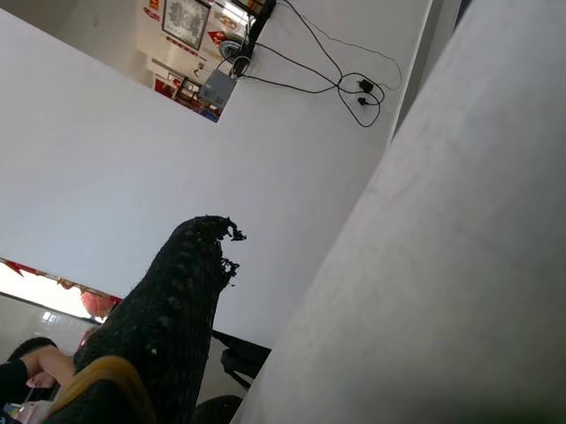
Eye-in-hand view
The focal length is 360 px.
Relative to the camera, the spot at (533, 289) sits at a depth of 6.7 cm.
Relative to the camera, the spot at (494, 182) sits at a depth of 7.0 cm.
Relative to the camera, the spot at (544, 199) sits at a depth of 6.8 cm.
Relative to the camera, the spot at (444, 94) sits at a depth of 7.8 cm.
Relative to the camera, the spot at (531, 220) sits at a depth of 6.8 cm.
